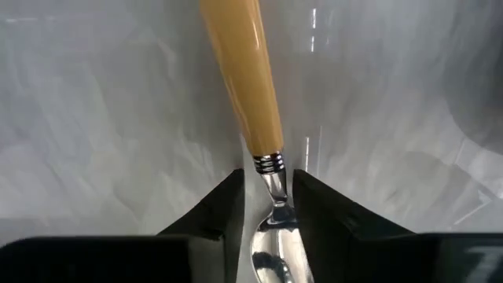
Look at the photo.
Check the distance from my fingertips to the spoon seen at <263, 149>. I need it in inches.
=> 0.8in.
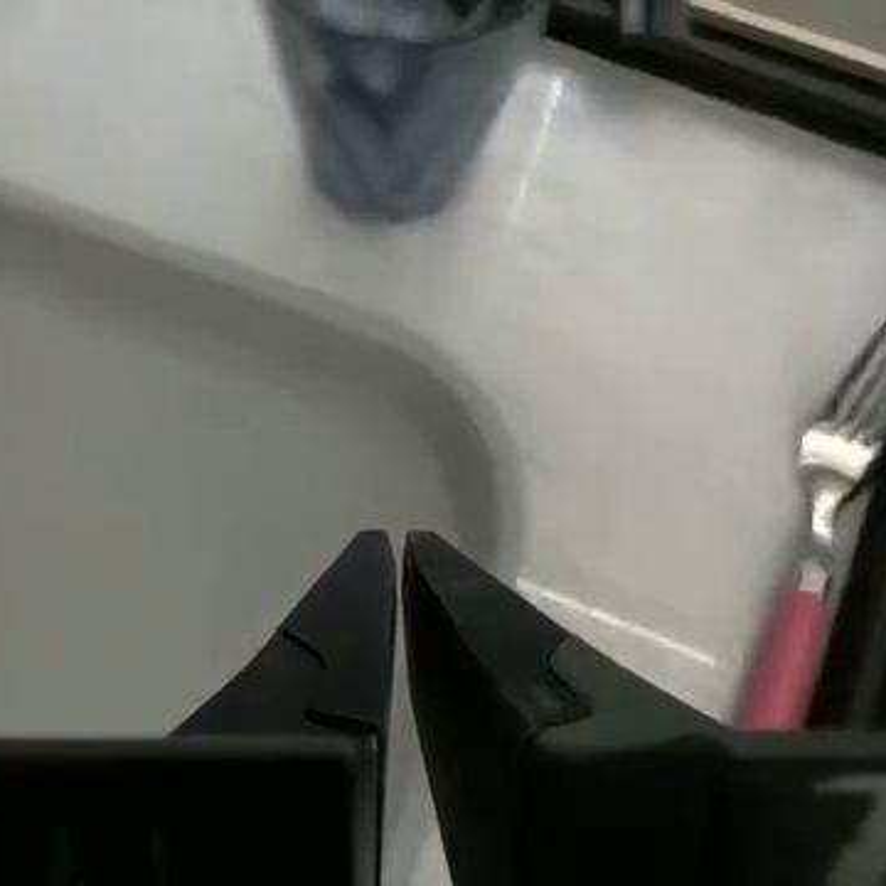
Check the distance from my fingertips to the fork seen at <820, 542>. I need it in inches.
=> 8.3in.
